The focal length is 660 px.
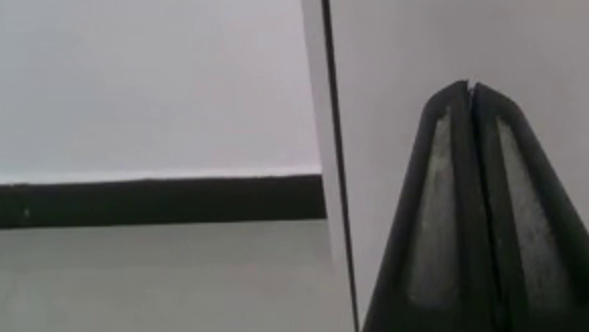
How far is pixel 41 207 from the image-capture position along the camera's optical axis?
83.3 centimetres

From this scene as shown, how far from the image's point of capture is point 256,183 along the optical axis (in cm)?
77.9

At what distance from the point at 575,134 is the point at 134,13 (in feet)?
1.47

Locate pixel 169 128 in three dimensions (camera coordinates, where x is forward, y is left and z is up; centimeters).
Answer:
(74.4, 13.1, 4.1)

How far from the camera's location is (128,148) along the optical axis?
2.531ft

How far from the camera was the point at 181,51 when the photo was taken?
2.202 ft

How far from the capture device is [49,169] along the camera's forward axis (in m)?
0.80

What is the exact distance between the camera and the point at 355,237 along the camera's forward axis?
1.310 feet

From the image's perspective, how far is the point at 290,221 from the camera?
812 millimetres

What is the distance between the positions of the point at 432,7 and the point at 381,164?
0.328ft

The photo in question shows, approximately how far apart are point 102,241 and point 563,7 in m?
0.67

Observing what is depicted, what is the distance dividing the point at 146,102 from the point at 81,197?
0.545 ft

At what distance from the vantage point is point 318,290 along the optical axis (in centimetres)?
74.6

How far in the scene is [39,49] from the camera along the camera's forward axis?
68.9 cm

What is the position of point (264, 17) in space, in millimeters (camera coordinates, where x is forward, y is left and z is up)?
(632, 27, 141)

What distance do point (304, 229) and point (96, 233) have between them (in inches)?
9.84

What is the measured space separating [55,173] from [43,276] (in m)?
0.12

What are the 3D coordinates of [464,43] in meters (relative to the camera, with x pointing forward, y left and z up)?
(0.299, -0.080, 0.057)
